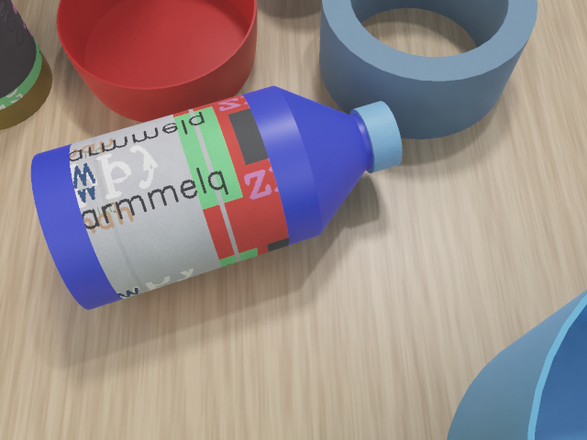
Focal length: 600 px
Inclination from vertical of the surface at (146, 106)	5°
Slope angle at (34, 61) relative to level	90°
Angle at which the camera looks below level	65°
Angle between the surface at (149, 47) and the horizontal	0°
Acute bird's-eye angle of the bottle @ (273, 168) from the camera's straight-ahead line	73°
